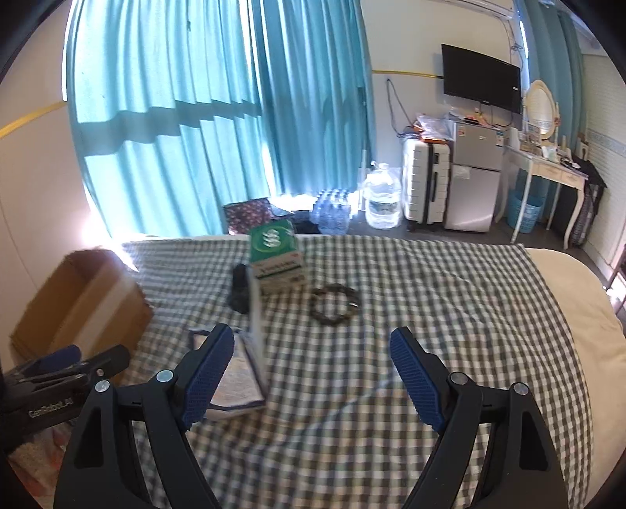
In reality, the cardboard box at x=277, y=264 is 7 cm wide.
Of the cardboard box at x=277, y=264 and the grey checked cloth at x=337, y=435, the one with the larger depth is the cardboard box.
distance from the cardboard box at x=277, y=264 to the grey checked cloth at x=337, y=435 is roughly 24 cm
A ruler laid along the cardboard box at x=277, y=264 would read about 11 cm.
